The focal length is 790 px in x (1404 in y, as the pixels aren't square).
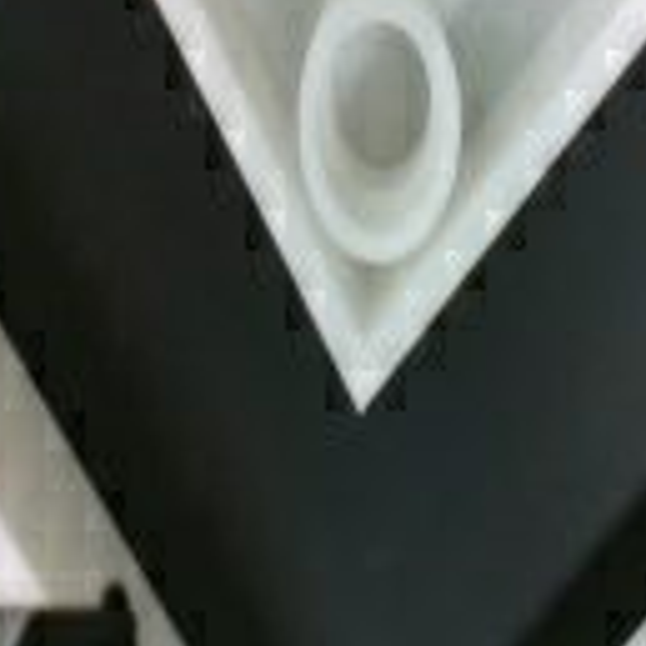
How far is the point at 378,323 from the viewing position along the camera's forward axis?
0.512ft

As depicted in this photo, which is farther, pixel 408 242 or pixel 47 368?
pixel 47 368

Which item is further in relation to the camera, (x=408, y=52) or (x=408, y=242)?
(x=408, y=52)

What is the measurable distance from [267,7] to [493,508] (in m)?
0.090

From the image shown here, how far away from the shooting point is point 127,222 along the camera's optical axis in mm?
191

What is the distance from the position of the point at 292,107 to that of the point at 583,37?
6.6cm

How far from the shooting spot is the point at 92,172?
0.619 feet

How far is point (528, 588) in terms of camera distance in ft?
0.669

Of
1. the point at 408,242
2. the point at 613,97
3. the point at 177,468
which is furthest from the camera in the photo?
the point at 177,468

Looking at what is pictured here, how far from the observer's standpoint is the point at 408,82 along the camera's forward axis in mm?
180

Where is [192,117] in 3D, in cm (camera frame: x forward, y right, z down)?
(18.5, -3.0, -2.7)

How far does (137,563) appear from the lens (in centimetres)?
19.9

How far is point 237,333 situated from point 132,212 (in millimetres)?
29

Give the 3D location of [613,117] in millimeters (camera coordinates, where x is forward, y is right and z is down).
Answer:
(179, 68, -27)

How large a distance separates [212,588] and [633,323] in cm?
11.2

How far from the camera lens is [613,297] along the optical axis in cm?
18.7

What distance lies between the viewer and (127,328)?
0.196m

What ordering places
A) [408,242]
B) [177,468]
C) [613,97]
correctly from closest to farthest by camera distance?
1. [408,242]
2. [613,97]
3. [177,468]

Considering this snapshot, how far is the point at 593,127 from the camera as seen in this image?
0.180m

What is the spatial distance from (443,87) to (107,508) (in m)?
0.106

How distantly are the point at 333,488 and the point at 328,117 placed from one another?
0.060m

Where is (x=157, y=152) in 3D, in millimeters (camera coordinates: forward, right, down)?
(187, -38, -22)

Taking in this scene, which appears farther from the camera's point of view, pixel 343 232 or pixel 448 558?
pixel 448 558
